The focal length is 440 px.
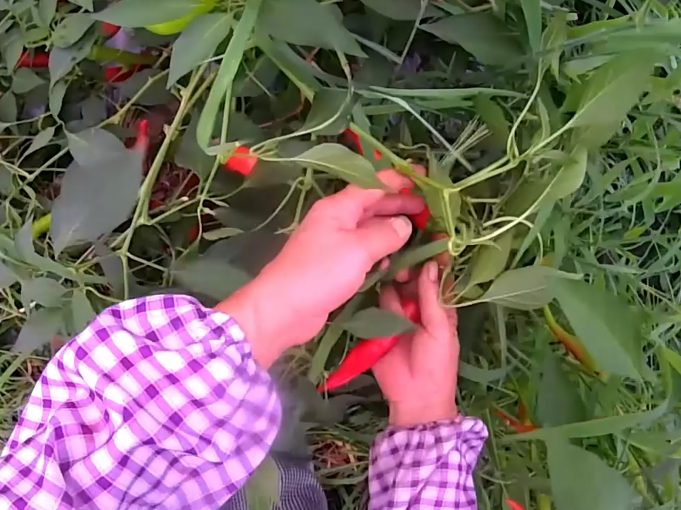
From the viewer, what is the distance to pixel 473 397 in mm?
483

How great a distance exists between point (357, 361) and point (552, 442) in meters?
0.189

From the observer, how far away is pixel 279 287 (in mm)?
231

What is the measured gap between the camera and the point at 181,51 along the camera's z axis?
0.241 meters

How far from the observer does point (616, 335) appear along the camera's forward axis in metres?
0.249

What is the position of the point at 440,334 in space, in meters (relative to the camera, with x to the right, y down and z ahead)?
(0.079, 0.060, 0.333)

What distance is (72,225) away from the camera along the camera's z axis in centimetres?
23.3

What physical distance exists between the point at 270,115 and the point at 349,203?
0.597 feet

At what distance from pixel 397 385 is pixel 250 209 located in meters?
0.213

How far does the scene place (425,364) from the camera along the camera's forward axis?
33.3 centimetres

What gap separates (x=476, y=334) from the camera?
471mm

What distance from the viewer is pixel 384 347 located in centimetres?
36.1

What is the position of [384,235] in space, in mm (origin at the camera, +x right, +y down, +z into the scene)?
(28, -12, 273)

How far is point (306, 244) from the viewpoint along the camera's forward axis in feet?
0.805

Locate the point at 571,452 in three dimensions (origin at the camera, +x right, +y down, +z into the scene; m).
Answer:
(0.132, 0.100, 0.198)
